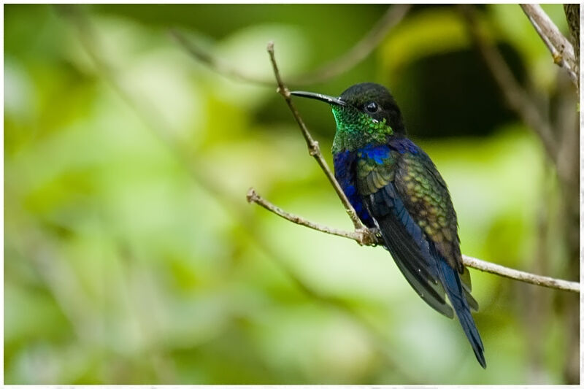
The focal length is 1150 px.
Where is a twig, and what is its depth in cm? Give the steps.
Position in the image: (466, 257)
Opposite edges: (247, 199), (577, 290)
Size in the image = √((577 − 247)² + (290 − 199)²) = 342 px
Actual size ≈ 10.7 cm
Depth = focal length × actual size ÷ size in the image = 1150 × 10.7 ÷ 342 = 36.0 cm
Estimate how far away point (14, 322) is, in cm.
55.5
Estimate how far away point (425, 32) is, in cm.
53.8
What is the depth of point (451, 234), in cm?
38.4
